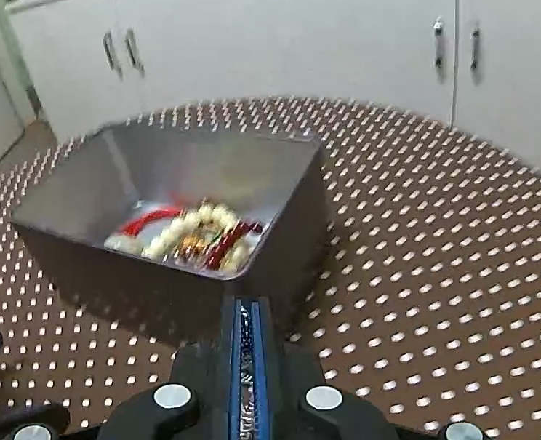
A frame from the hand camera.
The distance from the camera to the spot at pixel (66, 163) is 24.0 centimetres.
The distance from the camera to the spot at pixel (491, 406) is 16.5 centimetres.
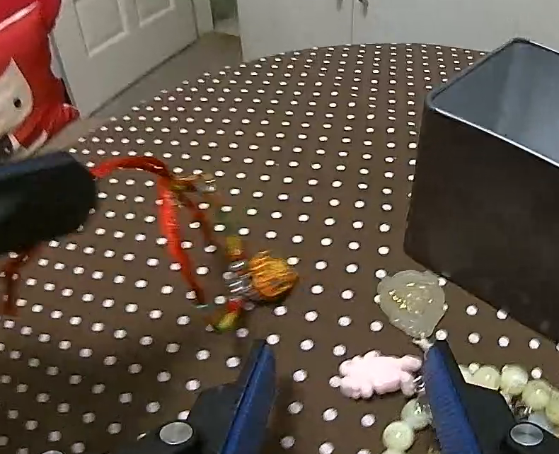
The distance from the camera to the spot at pixel (96, 105) is 173.9 centimetres.
The distance from the camera to the spot at pixel (62, 322) is 16.2 centimetres.
